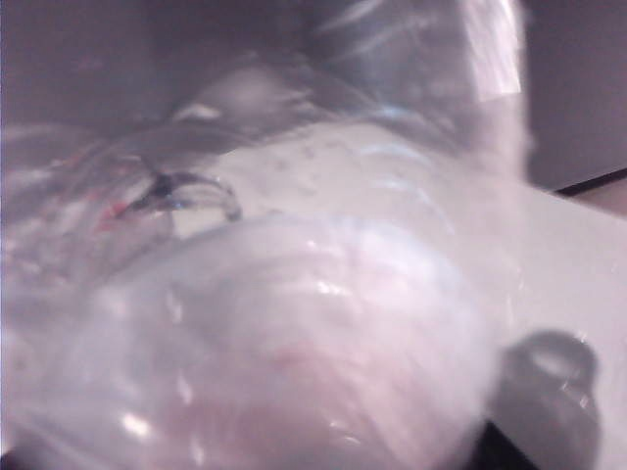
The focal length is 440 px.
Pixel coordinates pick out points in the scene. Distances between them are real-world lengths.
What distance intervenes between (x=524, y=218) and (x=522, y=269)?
0.208ft

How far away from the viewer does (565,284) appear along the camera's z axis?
10.39 inches

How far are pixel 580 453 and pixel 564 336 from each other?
0.067 m

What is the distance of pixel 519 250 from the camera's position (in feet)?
0.971

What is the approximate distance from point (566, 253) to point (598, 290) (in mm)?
37

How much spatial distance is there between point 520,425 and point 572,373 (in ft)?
0.136

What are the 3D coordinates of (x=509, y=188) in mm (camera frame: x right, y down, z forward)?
(157, -37, 368)

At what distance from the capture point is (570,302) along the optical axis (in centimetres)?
25.1

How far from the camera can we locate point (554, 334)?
0.763 feet

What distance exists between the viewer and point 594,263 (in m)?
0.277

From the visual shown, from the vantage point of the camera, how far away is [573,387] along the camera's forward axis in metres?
0.205

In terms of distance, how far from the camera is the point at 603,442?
18.1 cm

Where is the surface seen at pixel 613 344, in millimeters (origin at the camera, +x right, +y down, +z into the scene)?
(147, 55, 223)

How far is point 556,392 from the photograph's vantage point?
0.204 meters
